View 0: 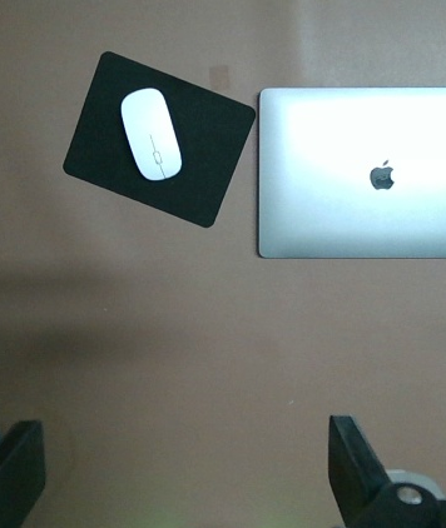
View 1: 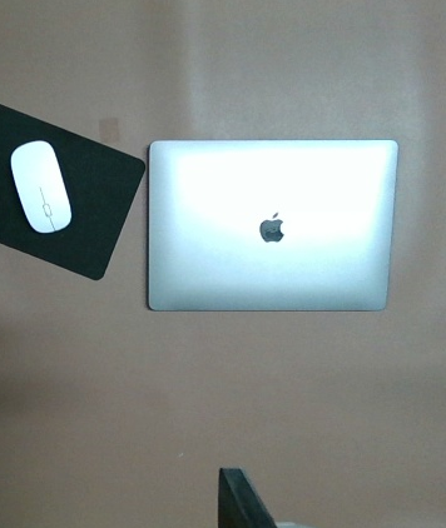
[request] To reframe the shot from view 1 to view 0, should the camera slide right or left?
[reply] left
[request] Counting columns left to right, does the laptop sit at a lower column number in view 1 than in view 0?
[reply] yes
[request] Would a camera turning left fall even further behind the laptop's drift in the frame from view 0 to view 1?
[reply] no
